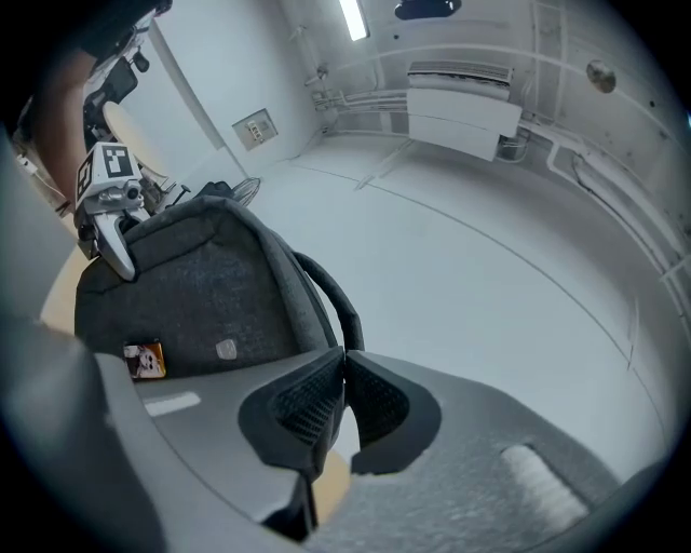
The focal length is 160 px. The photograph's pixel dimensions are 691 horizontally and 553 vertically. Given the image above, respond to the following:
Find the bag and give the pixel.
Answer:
[195, 292]

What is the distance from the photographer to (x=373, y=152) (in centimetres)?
156.8

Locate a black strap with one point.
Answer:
[328, 292]

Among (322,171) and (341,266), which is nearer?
(341,266)

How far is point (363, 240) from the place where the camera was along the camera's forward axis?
0.978 m

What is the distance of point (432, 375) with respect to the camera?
67 mm

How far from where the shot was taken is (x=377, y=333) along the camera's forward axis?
694 millimetres

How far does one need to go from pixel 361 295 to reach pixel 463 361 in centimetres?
54.8

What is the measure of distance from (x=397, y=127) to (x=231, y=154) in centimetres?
212.1

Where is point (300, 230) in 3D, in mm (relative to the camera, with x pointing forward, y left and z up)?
(1183, 344, 307)

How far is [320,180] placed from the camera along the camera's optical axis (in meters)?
1.512

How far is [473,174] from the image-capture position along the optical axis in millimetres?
1044

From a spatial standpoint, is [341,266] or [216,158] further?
[216,158]

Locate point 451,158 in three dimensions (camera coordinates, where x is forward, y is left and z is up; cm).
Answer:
(122.5, -101.7, 109.3)

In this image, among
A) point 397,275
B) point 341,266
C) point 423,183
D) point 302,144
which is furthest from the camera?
point 302,144

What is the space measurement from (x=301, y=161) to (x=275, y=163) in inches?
18.07

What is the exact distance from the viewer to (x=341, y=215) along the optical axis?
1.149 metres

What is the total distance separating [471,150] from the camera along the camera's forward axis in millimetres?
923

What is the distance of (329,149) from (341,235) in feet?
5.598
